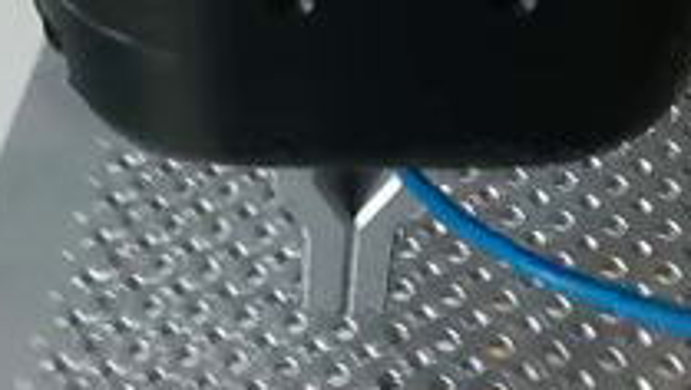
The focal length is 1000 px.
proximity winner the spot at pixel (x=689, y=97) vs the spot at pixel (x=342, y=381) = spot at pixel (x=342, y=381)
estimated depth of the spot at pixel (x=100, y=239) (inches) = 17
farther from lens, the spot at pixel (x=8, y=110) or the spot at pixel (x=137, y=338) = spot at pixel (x=8, y=110)
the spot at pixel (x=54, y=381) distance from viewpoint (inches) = 15
